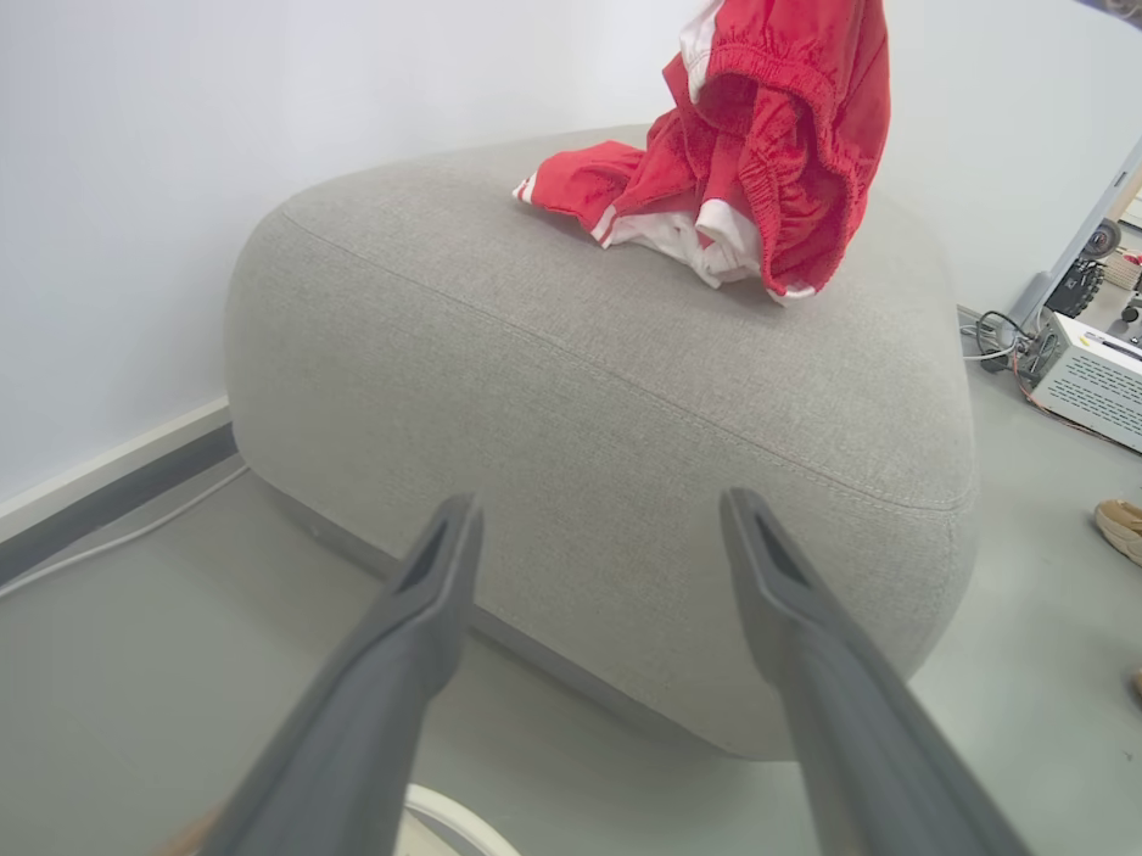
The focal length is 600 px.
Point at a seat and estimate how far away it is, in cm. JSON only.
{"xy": [613, 367], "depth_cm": 34.3}
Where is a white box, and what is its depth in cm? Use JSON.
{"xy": [1112, 397], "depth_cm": 122.4}
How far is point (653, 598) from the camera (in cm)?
36.9
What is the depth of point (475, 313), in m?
0.36
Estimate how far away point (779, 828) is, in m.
0.48
